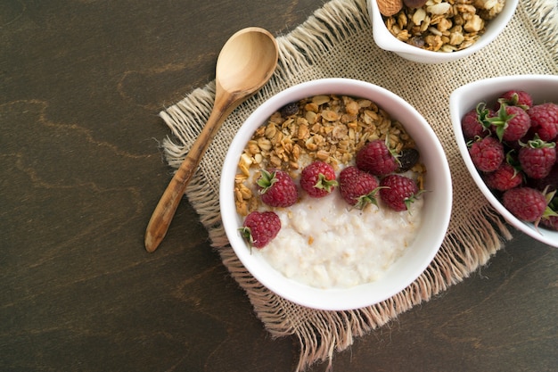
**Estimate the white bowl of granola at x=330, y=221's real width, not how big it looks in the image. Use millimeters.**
143 mm.

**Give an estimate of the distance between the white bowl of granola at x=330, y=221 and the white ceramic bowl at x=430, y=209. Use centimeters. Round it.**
6 cm.

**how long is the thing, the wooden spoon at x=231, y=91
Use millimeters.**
165 mm.

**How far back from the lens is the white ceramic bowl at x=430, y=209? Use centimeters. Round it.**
39 cm.

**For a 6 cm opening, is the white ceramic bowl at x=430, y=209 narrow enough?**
Nope.

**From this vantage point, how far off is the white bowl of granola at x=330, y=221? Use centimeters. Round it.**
38 cm.

